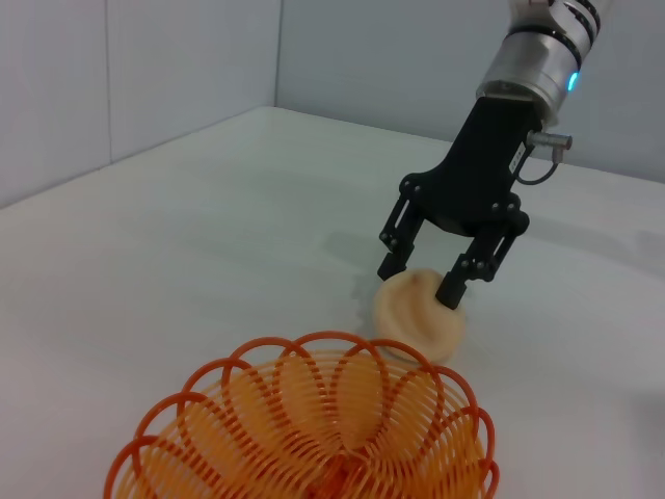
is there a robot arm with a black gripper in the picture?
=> yes, there is
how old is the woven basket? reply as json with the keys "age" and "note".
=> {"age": null, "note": "can't tell the basket's age from the photo"}
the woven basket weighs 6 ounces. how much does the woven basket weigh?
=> 6 ounces
Work out whether the spot at pixel <493, 183> or the spot at pixel <391, 430> is the more distant one. Answer in a sentence.
=> That's the spot at pixel <493, 183>.
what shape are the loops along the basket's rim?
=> rounded, like petals
